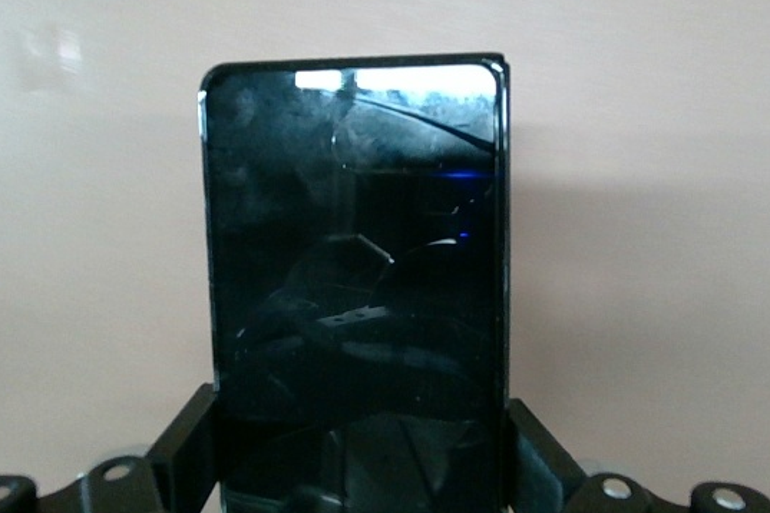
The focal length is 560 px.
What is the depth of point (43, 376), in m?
0.260
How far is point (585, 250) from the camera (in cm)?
22.3
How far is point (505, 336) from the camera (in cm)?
12.4
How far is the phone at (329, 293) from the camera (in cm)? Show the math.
Actual span ≈ 6.8 cm
Opposite edges: (211, 293), (506, 293)
Span in pixels = 506 - 211 = 295 px
Depth = focal length * actual span / span in pixels = 560 * 6.8 / 295 = 12.9 cm
